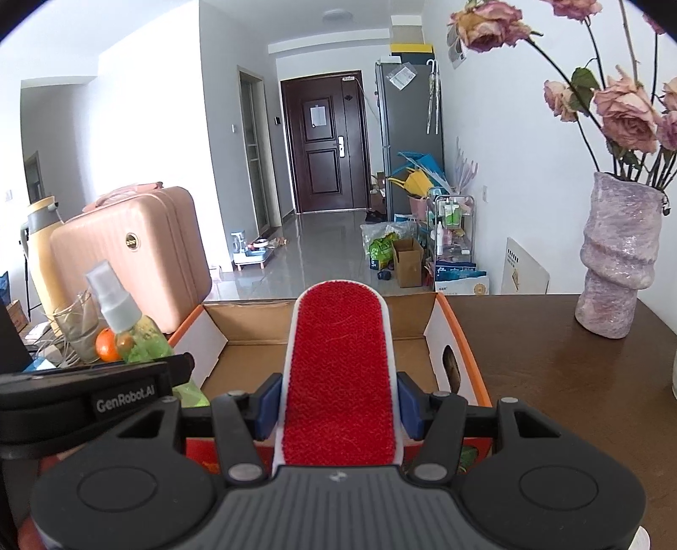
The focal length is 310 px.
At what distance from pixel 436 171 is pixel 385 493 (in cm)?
250.3

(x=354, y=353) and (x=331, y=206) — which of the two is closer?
(x=354, y=353)

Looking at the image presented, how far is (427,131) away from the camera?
8.029 feet

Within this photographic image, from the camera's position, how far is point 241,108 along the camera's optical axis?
278.3cm

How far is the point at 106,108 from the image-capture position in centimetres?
205.2

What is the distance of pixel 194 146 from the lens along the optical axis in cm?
225.8

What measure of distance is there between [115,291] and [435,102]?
295.3cm

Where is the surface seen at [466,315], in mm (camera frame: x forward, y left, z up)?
(461, -196, -15)

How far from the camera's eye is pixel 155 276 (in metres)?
0.42

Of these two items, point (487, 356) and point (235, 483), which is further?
point (487, 356)

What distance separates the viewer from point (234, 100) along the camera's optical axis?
260.7 centimetres

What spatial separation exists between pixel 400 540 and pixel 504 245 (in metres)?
1.55

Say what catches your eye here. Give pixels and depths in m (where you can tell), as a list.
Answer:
- vase [618,262]
- red lint brush [339,372]: 0.131 m

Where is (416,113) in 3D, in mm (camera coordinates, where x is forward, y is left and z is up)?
(2375, -687, 1716)

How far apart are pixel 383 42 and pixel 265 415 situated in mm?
4823

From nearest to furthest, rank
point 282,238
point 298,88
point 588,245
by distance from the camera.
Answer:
point 588,245 < point 282,238 < point 298,88

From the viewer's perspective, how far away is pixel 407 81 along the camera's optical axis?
87.32 inches

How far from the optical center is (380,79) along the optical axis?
7.378ft
